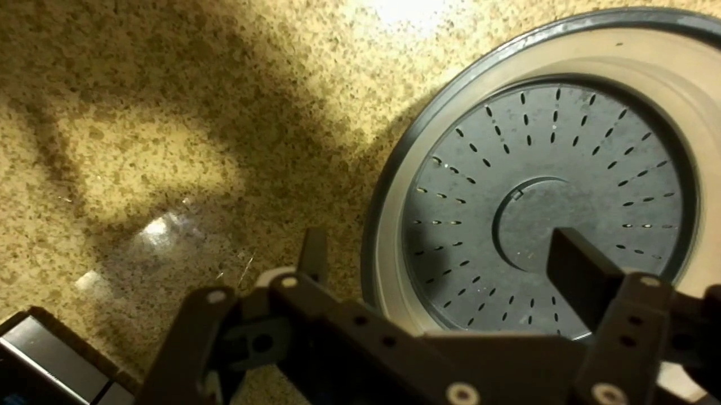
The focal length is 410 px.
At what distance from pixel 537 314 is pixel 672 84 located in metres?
0.186

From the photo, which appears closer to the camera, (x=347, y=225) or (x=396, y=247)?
(x=396, y=247)

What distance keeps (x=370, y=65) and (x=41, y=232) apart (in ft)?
0.861

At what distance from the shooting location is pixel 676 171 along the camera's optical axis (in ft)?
0.974

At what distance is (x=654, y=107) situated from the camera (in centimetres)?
27.4

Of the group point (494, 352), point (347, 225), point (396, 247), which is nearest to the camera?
point (494, 352)

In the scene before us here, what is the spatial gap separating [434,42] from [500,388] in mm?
245

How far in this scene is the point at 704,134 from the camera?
0.266m

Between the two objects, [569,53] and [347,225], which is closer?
[569,53]

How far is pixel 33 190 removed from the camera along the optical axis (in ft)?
0.945

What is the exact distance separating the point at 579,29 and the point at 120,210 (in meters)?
0.308

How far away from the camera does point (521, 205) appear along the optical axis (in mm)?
301

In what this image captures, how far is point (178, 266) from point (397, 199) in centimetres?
17.7

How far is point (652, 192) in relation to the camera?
0.302 m

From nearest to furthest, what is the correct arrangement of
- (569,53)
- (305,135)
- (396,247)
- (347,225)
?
(569,53), (396,247), (305,135), (347,225)

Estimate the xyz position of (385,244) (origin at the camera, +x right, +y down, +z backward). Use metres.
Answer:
(0.013, 0.024, -0.245)

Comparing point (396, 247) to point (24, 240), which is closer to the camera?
point (396, 247)

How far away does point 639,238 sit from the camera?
31.2cm

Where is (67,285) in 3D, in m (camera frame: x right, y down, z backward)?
(-0.221, 0.061, -0.309)

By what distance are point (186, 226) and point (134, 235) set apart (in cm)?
3.9

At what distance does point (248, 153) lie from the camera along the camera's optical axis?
0.290 meters

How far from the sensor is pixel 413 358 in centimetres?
7.9

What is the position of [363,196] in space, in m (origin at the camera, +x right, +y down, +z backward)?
(0.000, -0.005, -0.304)
